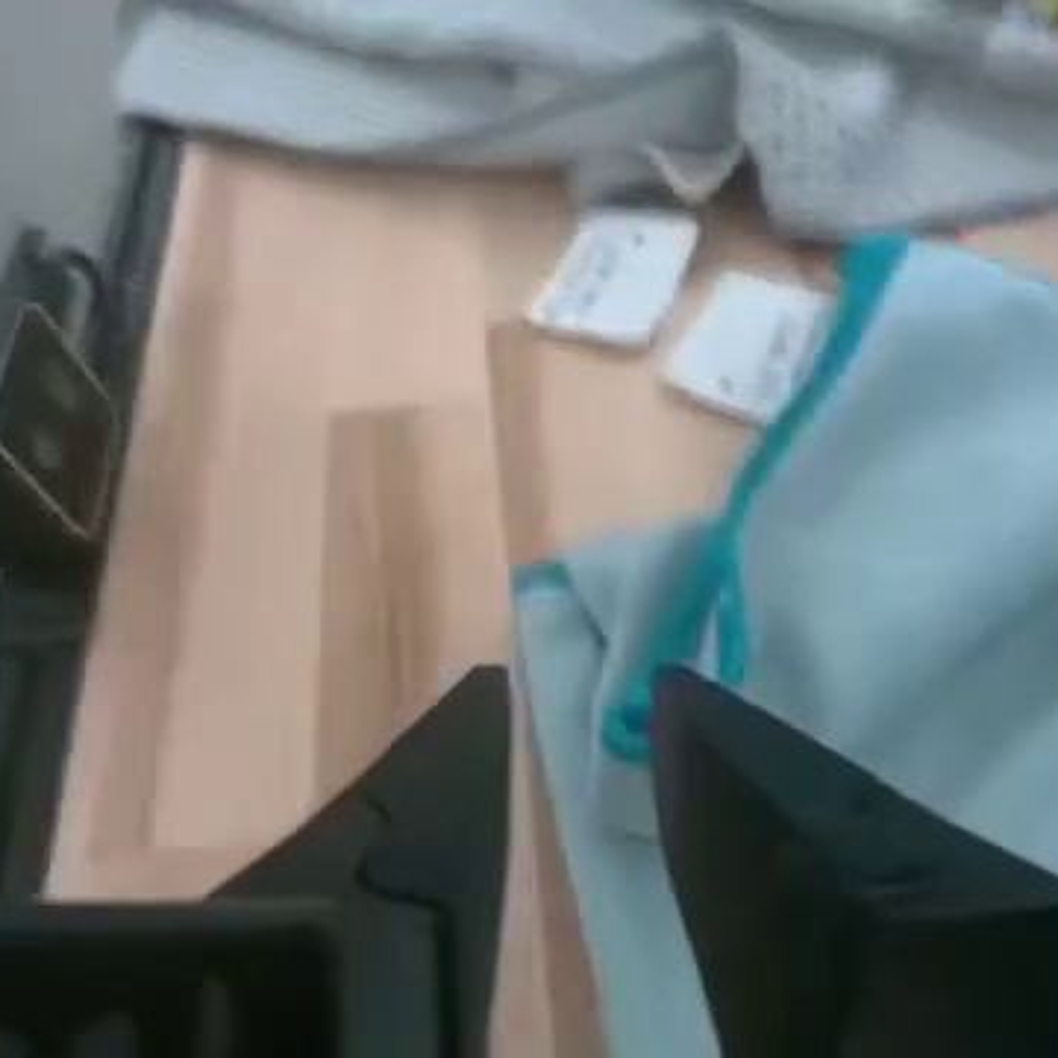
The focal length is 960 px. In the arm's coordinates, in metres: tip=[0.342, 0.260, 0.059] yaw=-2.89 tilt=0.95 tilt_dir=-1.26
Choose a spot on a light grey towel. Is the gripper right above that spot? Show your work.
Light grey towel: at (918, 113)
Going straight down, the gripper lands at: (586, 875)
Offset right in the image ≈ 0.110 m
Offset up in the image ≈ 0.210 m
Image right, in the arm's axes = (cos(yaw), sin(yaw)) = (cos(-2.89), sin(-2.89)) = (-0.969, -0.249)
Image up, in the arm's axes = (-sin(yaw), cos(yaw)) = (0.249, -0.969)
Move = offset right * image right + offset up * image up = 0.110 * (-0.969, -0.249) + 0.210 * (0.249, -0.969) = (-0.054, -0.231) m
New position = tip + move = (0.342, 0.260) + (-0.054, -0.231) = (0.288, 0.029) m
Distance to move = sqrt((-0.054)^2 + (-0.231)^2) = 0.237 m
Lined up (within 0.02 m)? 0.237 >= 0.02, so no
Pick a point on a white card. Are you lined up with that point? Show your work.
White card: at (612, 289)
Going straight down, the gripper lands at: (586, 875)
Offset right in the image ≈ 0.017 m
Offset up in the image ≈ 0.157 m
Image right, in the arm's axes = (cos(yaw), sin(yaw)) = (cos(-2.89), sin(-2.89)) = (-0.969, -0.249)
Image up, in the arm's axes = (-sin(yaw), cos(yaw)) = (0.249, -0.969)
Move = offset right * image right + offset up * image up = 0.017 * (-0.969, -0.249) + 0.157 * (0.249, -0.969) = (0.023, -0.156) m
New position = tip + move = (0.342, 0.260) + (0.023, -0.156) = (0.365, 0.104) m
Distance to move = sqrt(0.023^2 + (-0.156)^2) = 0.158 m
Lined up (within 0.02 m)? 0.158 >= 0.02, so no
